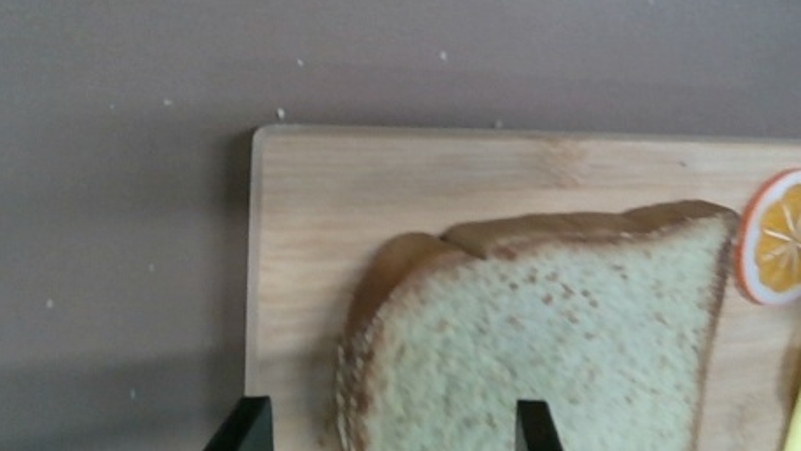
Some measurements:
Q: With 110 millimetres more along my pointing direction, would I still be short of the wooden board at pixel <404, 185>?
A: No.
Q: To aim at the wooden board at pixel <404, 185>, must I shift up or down in what my camera sees?
A: up
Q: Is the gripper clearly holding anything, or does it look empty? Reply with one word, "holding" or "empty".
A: empty
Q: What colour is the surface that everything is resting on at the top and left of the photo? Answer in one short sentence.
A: The surface is a brownish grey.
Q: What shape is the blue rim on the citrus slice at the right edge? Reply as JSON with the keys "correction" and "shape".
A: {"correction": "The rim of the citrus slice is orange-red, not blue.", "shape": "round"}
